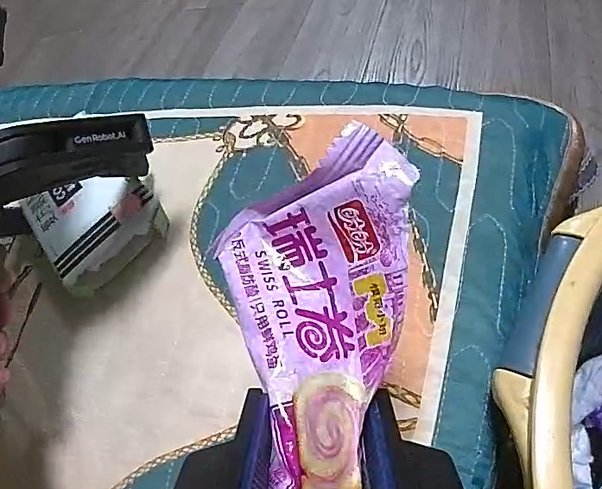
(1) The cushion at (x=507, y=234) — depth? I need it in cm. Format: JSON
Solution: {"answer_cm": 23.6}
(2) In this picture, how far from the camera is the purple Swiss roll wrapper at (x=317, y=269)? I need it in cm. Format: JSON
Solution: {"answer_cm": 12.7}
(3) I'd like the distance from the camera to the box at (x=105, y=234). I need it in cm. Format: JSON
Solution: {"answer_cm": 27.7}
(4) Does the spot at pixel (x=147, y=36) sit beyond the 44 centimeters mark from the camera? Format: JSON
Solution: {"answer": true}
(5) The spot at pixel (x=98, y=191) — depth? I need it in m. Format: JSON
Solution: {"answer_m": 0.295}
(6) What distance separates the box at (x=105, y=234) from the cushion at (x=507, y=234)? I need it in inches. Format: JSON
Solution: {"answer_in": 8.1}
